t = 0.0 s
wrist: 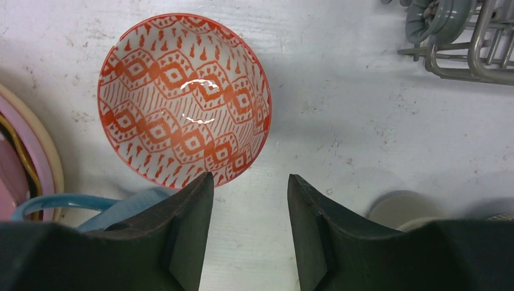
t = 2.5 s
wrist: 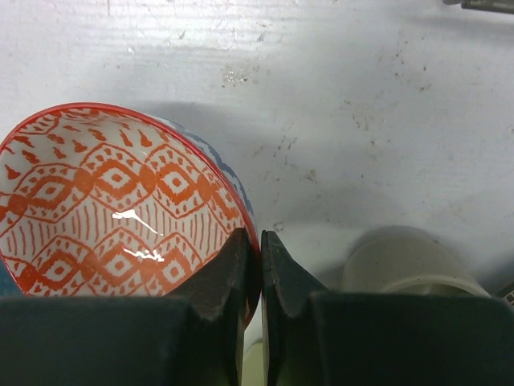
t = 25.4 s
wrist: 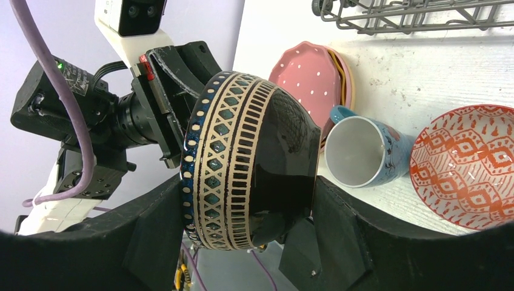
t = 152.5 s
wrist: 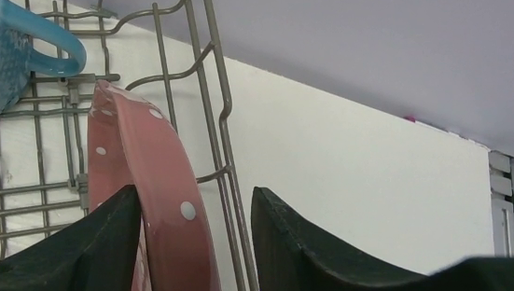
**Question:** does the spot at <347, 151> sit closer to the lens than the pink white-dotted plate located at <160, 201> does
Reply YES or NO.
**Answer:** NO

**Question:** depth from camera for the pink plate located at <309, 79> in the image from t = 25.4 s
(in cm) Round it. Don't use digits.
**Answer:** forty-four centimetres

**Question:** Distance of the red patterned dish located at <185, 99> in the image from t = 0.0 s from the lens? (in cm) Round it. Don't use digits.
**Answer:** twenty-two centimetres

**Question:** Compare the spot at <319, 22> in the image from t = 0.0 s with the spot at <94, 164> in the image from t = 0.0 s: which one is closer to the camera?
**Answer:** the spot at <319, 22> in the image from t = 0.0 s

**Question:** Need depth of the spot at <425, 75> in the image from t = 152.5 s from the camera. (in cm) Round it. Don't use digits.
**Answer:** forty centimetres

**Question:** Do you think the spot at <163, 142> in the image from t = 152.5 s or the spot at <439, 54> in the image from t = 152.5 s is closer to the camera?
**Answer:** the spot at <163, 142> in the image from t = 152.5 s

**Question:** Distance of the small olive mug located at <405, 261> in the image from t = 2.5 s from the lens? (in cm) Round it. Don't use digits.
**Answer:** fifteen centimetres

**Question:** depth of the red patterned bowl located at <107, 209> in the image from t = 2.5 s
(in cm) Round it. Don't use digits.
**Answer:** sixteen centimetres

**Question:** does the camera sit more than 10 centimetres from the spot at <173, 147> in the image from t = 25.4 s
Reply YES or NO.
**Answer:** YES

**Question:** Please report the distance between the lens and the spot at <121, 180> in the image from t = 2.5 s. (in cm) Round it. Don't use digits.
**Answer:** sixteen centimetres

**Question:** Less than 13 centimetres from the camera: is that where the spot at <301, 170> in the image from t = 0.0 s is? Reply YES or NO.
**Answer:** NO

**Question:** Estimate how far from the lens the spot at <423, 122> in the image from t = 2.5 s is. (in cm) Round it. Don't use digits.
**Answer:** seventeen centimetres

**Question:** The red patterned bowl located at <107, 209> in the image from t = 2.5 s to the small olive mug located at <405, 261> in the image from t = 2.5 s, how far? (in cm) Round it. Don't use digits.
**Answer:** fourteen centimetres

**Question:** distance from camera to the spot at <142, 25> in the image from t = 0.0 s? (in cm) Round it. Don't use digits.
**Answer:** sixteen centimetres

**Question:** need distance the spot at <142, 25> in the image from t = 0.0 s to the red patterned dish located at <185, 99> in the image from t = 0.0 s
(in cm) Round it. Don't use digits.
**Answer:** seven centimetres

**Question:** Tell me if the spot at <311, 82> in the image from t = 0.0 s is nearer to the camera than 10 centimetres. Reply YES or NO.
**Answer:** NO

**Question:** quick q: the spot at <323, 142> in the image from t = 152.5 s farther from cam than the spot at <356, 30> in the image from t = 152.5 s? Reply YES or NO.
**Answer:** YES

